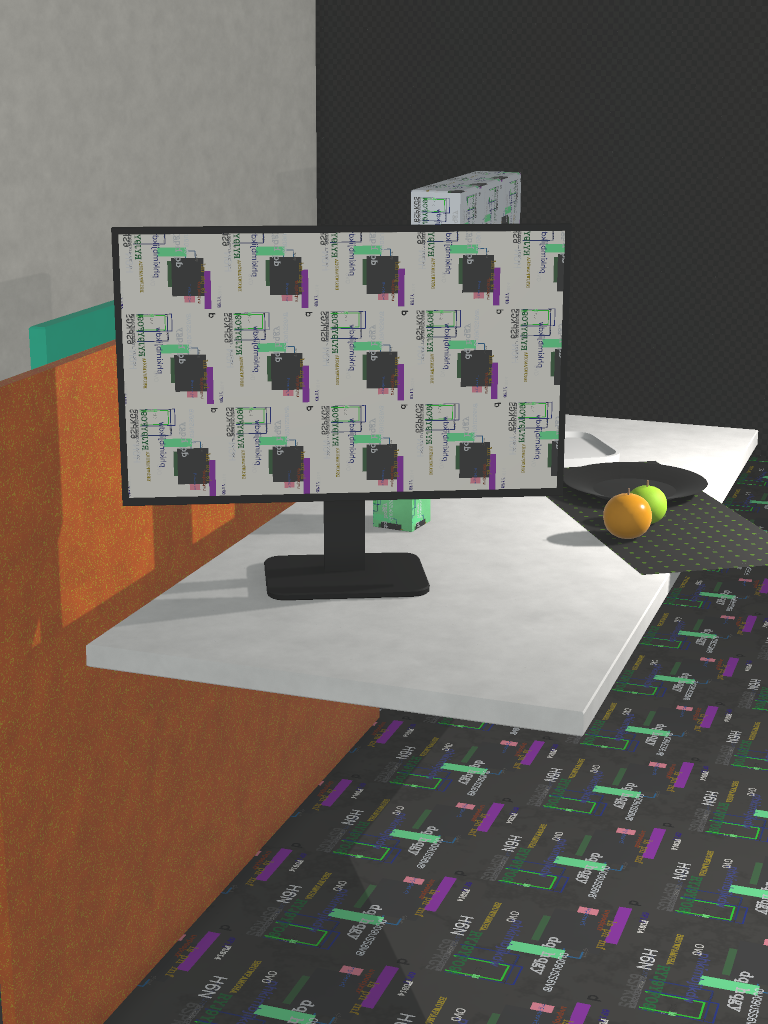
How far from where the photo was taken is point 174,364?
2.254 meters

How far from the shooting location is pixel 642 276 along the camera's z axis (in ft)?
19.289

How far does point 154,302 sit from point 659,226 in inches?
151.35

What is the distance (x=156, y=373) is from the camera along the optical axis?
7.400ft

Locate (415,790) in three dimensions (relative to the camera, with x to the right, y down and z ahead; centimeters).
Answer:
(6.1, 54.1, 332.5)

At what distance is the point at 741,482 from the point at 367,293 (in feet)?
11.371

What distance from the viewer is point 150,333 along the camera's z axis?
2240 millimetres

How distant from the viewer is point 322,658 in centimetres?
207.5

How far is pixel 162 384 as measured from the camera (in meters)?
2.260

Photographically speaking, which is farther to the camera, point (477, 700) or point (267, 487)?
point (267, 487)

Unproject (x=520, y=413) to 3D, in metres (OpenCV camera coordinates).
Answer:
(0.185, -0.133, 2.320)

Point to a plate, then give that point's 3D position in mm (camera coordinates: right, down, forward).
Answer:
[633,476], at (418, -59, 2868)

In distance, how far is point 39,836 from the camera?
7.610 feet

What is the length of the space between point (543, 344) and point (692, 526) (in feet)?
1.563

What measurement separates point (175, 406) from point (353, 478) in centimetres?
25.9

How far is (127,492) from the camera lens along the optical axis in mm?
2297

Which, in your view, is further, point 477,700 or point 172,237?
point 172,237

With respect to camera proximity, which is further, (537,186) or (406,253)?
(537,186)
